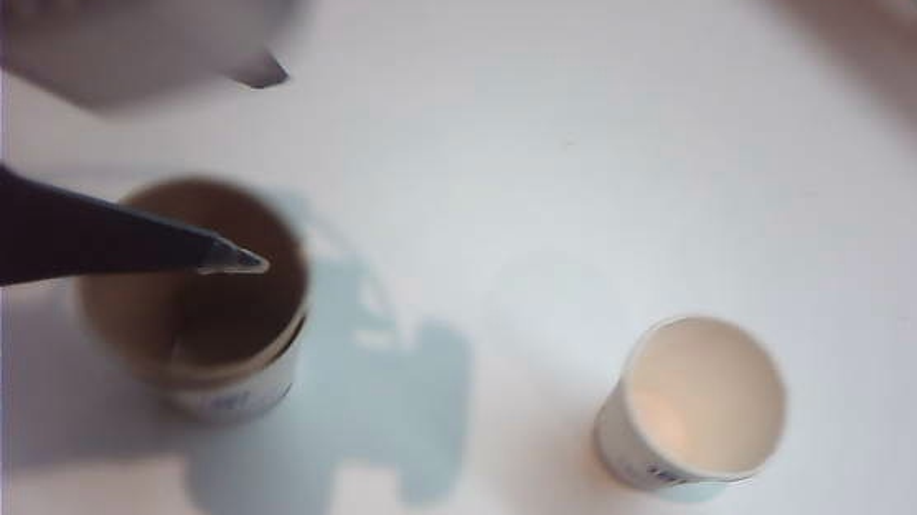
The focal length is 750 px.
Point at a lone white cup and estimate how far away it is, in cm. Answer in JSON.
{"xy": [693, 408], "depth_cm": 38.4}
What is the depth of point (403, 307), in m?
0.39
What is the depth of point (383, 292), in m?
0.39
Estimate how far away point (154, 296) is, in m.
0.30
